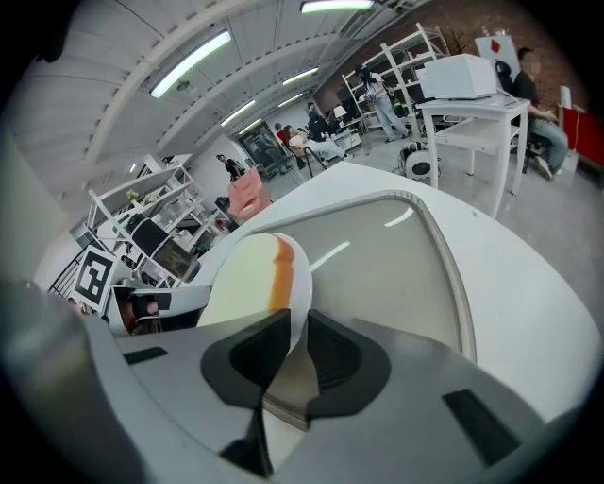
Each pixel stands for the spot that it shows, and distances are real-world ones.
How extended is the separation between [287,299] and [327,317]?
0.128ft

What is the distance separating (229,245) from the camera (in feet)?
1.297

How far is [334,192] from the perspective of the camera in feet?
0.934

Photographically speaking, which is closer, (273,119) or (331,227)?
(331,227)

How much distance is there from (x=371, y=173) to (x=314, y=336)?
30.5 centimetres

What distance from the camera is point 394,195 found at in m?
0.178

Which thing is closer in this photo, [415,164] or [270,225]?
[270,225]

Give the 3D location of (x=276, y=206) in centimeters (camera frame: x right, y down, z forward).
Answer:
(-6.9, -9.1, 39.8)

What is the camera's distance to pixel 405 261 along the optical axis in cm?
11.6

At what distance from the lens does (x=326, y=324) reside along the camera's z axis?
0.252 ft

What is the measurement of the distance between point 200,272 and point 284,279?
406 mm

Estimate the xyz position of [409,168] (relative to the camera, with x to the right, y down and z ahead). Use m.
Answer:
(1.068, -0.690, 1.129)

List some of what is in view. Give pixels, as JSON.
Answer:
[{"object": "white desk", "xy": [470, 103]}]

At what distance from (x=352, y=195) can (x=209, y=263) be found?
0.430 metres

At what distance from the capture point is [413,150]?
3.713 ft

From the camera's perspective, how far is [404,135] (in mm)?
2137

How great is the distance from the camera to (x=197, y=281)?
352mm

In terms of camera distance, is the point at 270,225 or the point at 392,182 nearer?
the point at 392,182
